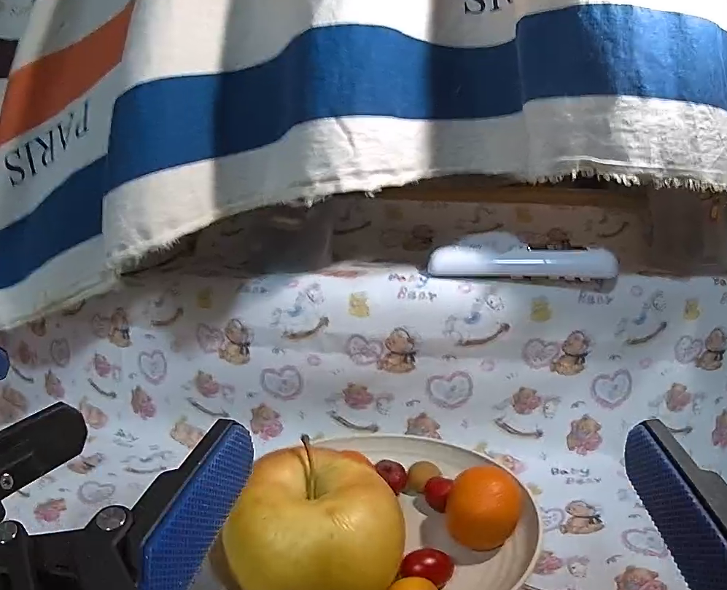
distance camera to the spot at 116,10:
30.6 centimetres.
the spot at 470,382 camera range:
32.7 centimetres.
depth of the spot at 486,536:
20.7 centimetres.
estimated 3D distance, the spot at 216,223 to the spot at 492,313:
32.6 centimetres.
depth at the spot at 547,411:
32.2 centimetres.
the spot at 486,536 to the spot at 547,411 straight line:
14.5 centimetres.
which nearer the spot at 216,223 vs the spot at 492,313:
The spot at 492,313.
